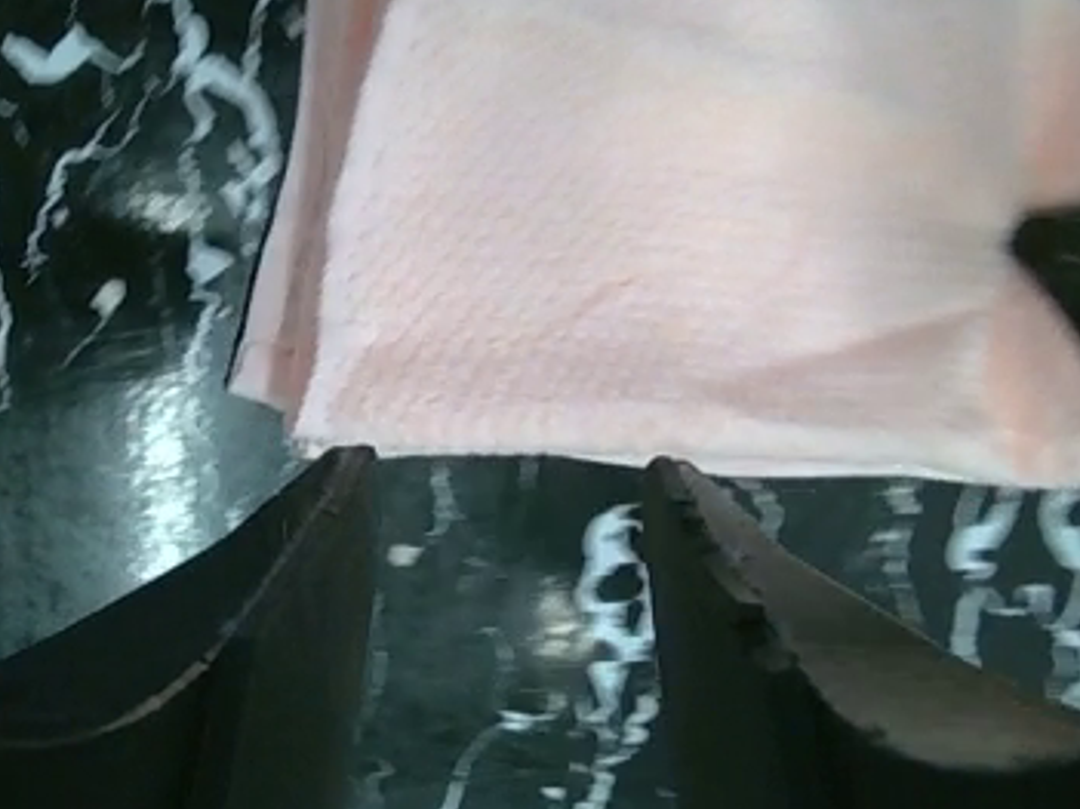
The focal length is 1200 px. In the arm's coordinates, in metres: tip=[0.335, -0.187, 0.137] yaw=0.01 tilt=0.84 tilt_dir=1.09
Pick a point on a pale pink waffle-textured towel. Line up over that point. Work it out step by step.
Pale pink waffle-textured towel: at (666, 170)
Where the gripper would land: (249, 339)
Offset right in the image ≈ 0.101 m
Offset up in the image ≈ 0.035 m
Image right, in the arm's axes = (cos(yaw), sin(yaw)) = (cos(0.01), sin(0.01)) = (1.000, 0.010)
Image up, in the arm's axes = (-sin(yaw), cos(yaw)) = (-0.010, 1.000)
Move = offset right × image right + offset up × image up = 0.101 × (1.000, 0.010) + 0.035 × (-0.010, 1.000) = (0.101, 0.036) m
Goal = tip + move = (0.335, -0.187) + (0.101, 0.036) = (0.436, -0.151) m
Length of the move = √(0.101² + 0.036²) = 0.107 m
Lined up to begin with (within 0.02 m)? 0.107 ≥ 0.02, so no
